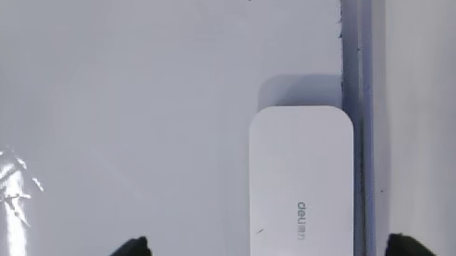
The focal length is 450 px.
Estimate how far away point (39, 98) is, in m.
0.303
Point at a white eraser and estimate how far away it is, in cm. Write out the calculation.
Pixel: (301, 168)
Edge pixels: (251, 213), (352, 213)
Size in the image = 352 - 251 = 101 px
Actual size ~ 6.3 cm
Depth = focal length * actual size / size in the image = 450 * 6.3 / 101 = 28.1 cm
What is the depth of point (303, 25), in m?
0.291
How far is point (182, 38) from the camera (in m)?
0.294
